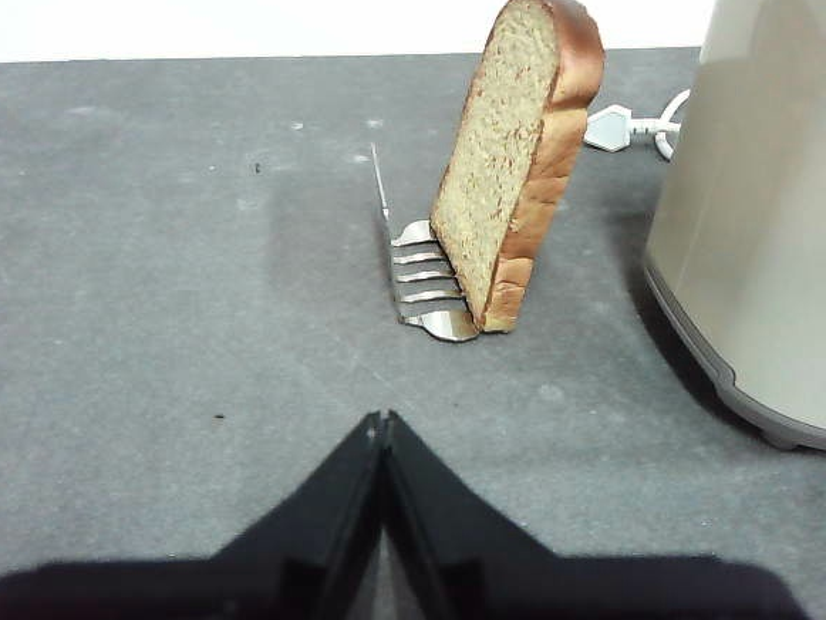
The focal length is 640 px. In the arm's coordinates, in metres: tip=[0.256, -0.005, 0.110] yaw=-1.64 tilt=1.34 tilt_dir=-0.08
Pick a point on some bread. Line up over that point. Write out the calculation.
Bread: pixel (536, 80)
Going straight down, the gripper lands: below the image
Error right in the image: about 0.066 m
Error up in the image: about 0.180 m
Image right, in the arm's axes = (cos(yaw), sin(yaw)) = (cos(-1.64), sin(-1.64)) = (-0.069, -0.998)
Image up, in the arm's axes = (-sin(yaw), cos(yaw)) = (0.998, -0.069)
Move = error right * image right + error up * image up = 0.066 * (-0.069, -0.998) + 0.180 * (0.998, -0.069) = (0.175, -0.078) m
New position = tip + move = (0.256, -0.005) + (0.175, -0.078) = (0.431, -0.083) m
Length of the move = sqrt(0.175^2 + (-0.078)^2) = 0.192 m
Lined up before the move (within 0.02 m)? 0.192 >= 0.02, so no
